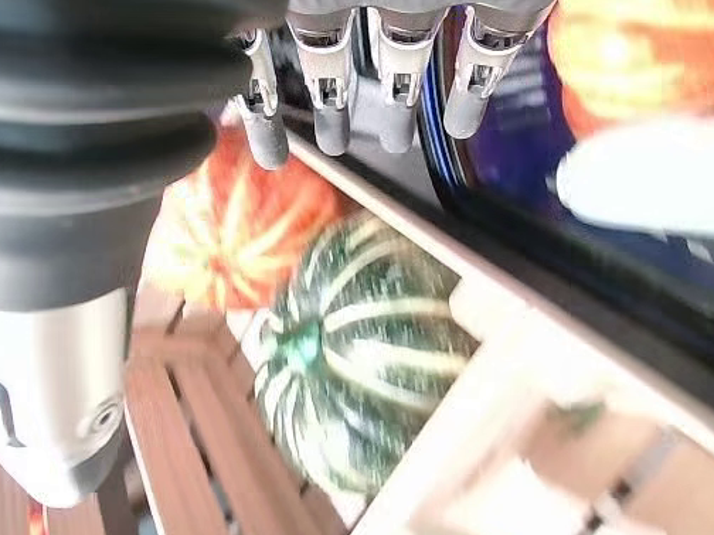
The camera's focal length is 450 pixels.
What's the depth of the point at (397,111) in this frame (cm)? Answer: It's 15.8 cm away.
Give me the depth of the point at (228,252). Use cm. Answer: That's 44.9 cm.
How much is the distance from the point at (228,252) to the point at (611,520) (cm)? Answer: About 39.4 cm.
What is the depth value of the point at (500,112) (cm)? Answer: Roughly 39.5 cm from the viewpoint.
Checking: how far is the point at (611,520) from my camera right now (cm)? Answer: I'd say 32.8 cm.
